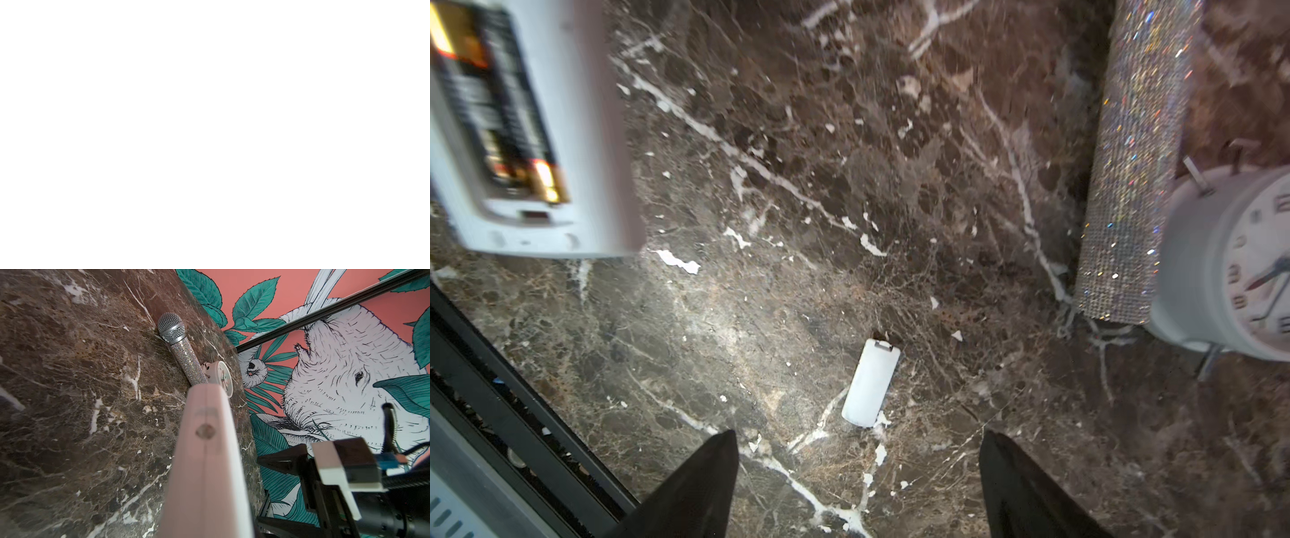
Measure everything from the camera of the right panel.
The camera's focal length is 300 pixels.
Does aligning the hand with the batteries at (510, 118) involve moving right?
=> Nope
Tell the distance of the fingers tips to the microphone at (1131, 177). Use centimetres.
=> About 21.0 cm.
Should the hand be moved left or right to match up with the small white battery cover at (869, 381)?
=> Right for the small white battery cover at (869, 381).
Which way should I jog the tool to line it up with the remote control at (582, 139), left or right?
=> Confirmed: left.
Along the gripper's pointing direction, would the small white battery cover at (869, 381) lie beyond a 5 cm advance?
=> Yep
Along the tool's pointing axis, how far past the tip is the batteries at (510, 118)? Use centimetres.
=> 3.3 cm in the pointing direction.
